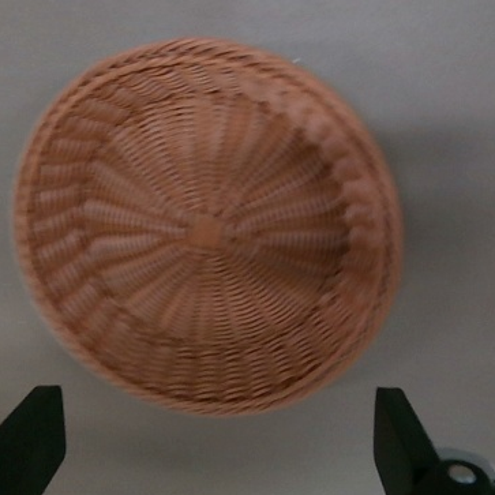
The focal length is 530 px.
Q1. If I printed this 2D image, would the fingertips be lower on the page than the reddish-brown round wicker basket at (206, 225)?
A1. Yes.

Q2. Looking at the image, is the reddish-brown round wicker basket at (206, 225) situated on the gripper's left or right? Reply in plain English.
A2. Going by the photo, left.

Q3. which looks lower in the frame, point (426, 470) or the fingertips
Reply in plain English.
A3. In the frame, point (426, 470) appears lower than the fingertips.

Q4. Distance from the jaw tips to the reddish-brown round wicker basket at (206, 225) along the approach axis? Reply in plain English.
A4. 10.8 inches from the fingertips.

